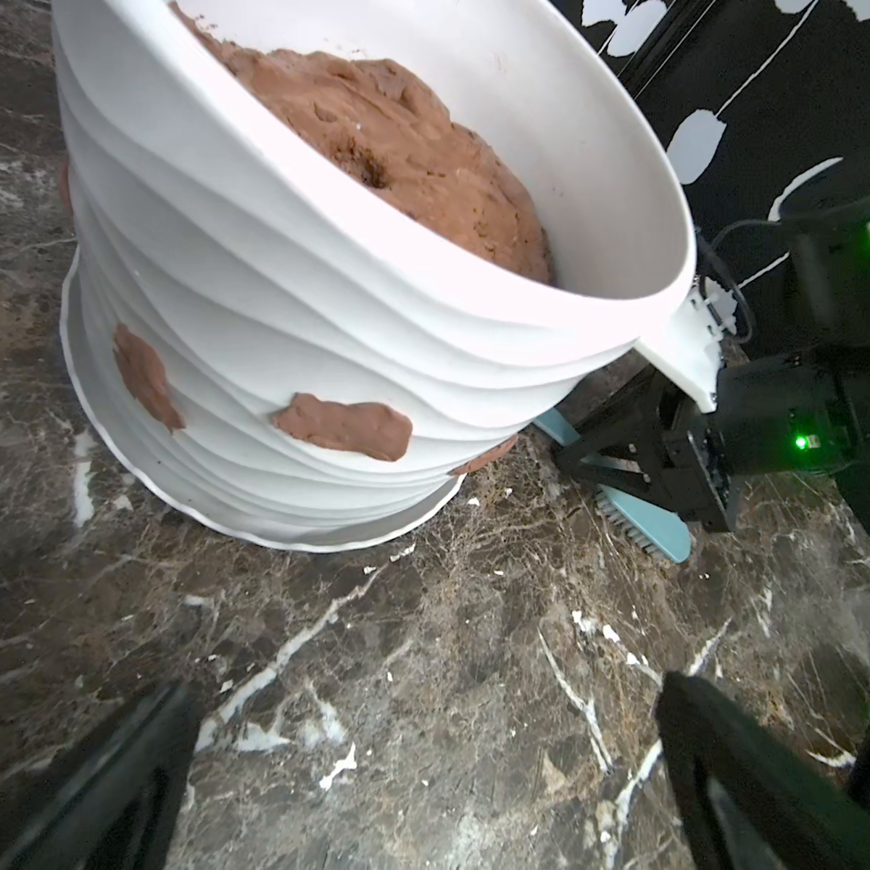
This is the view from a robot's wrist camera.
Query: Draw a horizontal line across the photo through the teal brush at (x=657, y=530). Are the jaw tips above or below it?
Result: below
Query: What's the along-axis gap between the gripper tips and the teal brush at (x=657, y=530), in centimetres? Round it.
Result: 21
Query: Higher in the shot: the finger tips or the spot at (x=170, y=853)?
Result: the finger tips
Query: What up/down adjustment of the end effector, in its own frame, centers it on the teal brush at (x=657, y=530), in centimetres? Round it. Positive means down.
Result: 13
